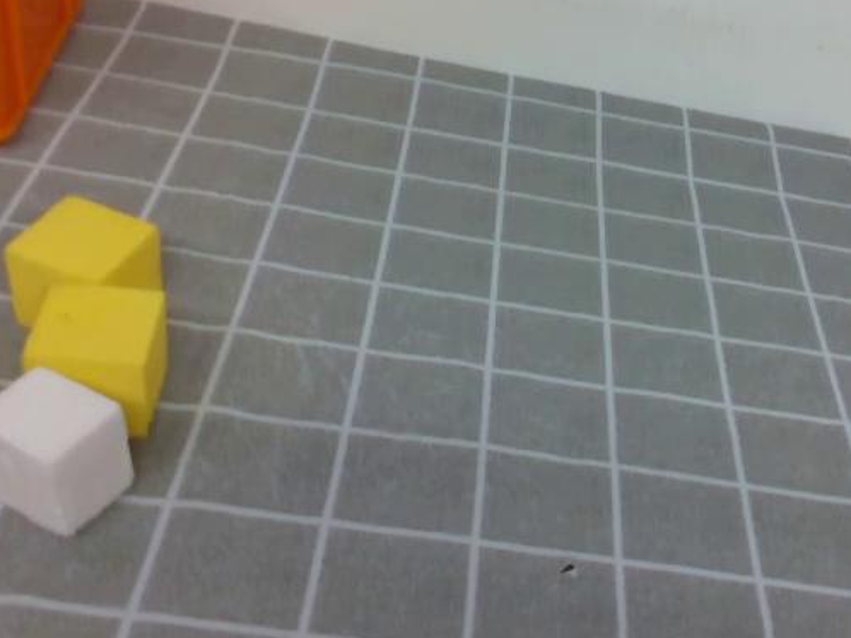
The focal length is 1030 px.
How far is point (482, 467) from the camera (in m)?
0.386
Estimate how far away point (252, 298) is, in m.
0.425
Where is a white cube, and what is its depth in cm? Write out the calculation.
Pixel: (55, 448)
Edge pixels: (64, 377), (64, 534)
Span in pixels = 534 - 377 = 157 px
Physical span ≈ 4.8 cm
Distance from the camera = focal length · physical span / span in pixels = 1030 · 4.8 / 157 = 31.5 cm
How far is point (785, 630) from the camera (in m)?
0.364
